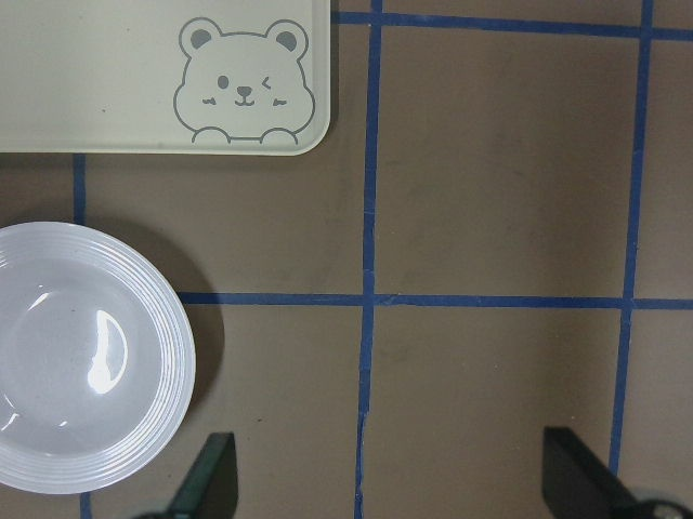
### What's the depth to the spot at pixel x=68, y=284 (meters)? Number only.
0.414

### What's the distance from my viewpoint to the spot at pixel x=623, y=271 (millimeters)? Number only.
454

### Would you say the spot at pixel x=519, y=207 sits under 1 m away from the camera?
Yes

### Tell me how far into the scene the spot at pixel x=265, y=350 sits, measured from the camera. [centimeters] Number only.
44.2

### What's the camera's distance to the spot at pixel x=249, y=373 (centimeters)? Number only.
44.3

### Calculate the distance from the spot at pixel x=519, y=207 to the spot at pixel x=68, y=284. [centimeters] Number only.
38.7

